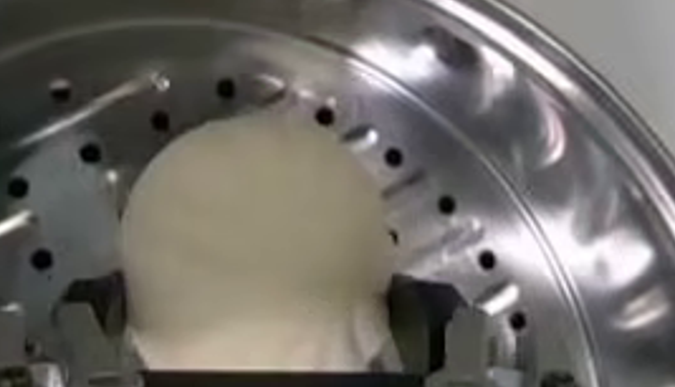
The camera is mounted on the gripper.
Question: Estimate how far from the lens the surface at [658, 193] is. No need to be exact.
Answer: 24 centimeters.

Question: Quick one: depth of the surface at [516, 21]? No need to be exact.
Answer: 22 centimeters.

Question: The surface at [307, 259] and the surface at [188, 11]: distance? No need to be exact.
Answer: 8 centimeters.

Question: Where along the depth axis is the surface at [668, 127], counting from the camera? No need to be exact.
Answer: 51 centimeters.

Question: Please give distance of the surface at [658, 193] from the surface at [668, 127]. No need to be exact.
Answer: 30 centimeters.

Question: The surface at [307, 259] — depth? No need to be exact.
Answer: 23 centimeters.

